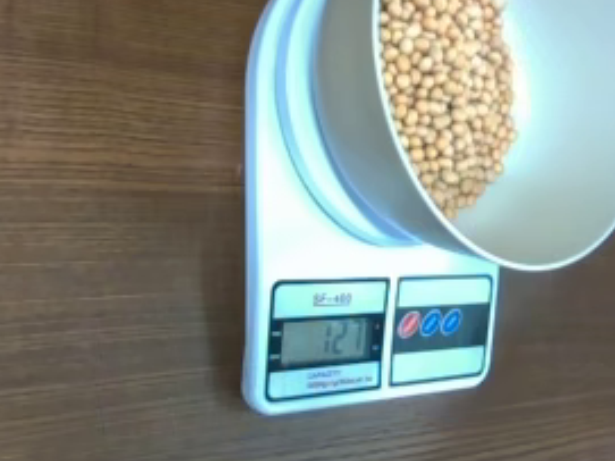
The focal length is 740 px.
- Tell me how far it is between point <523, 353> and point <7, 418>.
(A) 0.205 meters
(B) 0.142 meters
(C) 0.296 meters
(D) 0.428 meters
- C
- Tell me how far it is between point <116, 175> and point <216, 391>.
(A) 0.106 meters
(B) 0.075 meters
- A
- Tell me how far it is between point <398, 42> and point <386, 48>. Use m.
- 0.007 meters
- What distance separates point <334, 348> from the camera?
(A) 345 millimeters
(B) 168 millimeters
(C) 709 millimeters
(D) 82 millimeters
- A
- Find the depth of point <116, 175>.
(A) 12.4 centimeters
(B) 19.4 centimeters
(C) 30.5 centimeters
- C
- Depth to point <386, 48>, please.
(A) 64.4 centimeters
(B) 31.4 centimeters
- B
